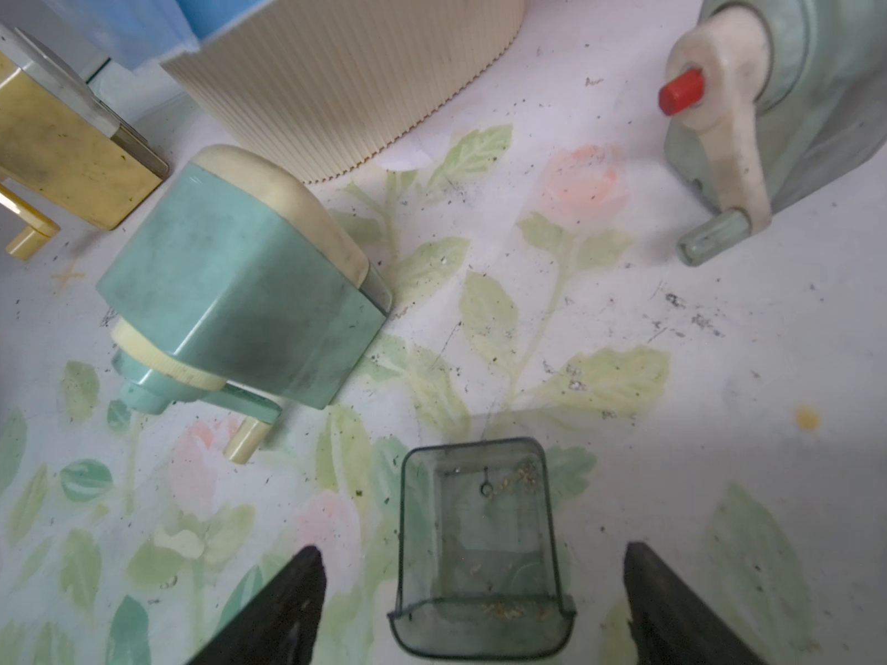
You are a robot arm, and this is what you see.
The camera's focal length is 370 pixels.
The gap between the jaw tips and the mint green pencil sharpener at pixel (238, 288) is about 4 in.
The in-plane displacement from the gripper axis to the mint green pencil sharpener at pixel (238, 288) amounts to 3 in to the left and 2 in up.
